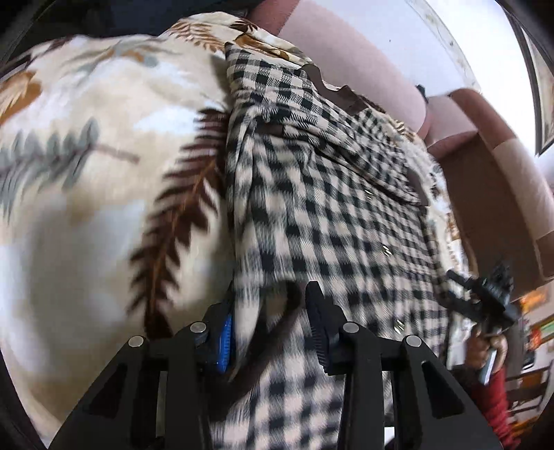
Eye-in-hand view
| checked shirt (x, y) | (329, 215) |
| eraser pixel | Not visible. |
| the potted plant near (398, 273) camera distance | Potted plant not found. |
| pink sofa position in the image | (350, 65) |
